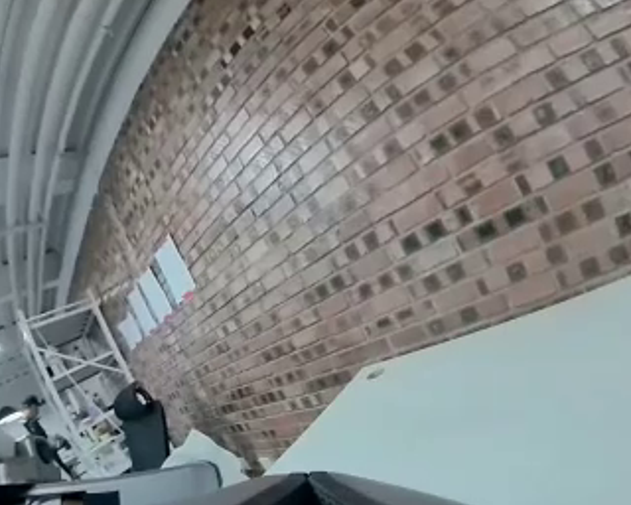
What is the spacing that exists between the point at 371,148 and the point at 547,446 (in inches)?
30.04

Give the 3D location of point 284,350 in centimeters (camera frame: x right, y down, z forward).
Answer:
(-11.7, 36.7, 108.3)

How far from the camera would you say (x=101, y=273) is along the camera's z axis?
1.974 metres

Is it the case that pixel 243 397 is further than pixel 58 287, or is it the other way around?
pixel 58 287

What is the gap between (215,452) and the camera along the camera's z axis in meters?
0.147

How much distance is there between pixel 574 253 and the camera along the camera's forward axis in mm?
576

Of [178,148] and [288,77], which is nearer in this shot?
[288,77]

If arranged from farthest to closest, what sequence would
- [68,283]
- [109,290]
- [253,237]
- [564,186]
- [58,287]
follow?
[58,287] → [68,283] → [109,290] → [253,237] → [564,186]

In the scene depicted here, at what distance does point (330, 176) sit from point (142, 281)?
52.06 inches

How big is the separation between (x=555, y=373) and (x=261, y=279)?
3.060 feet

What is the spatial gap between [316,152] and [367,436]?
77.2cm

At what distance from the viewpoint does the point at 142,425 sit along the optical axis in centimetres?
112.8

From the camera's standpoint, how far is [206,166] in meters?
1.165

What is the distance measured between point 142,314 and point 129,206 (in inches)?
26.22

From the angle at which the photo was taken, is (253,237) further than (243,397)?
No

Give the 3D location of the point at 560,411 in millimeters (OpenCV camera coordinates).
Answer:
(327, 188, 288)

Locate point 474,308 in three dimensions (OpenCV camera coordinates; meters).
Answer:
(0.414, 0.132, 0.716)

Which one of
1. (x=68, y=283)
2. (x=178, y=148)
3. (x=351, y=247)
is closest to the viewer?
(x=351, y=247)

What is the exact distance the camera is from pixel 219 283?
4.020ft

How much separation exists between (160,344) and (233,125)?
132.2cm

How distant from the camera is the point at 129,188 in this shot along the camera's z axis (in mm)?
1533

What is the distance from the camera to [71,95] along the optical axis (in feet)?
4.044

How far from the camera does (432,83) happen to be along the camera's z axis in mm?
707
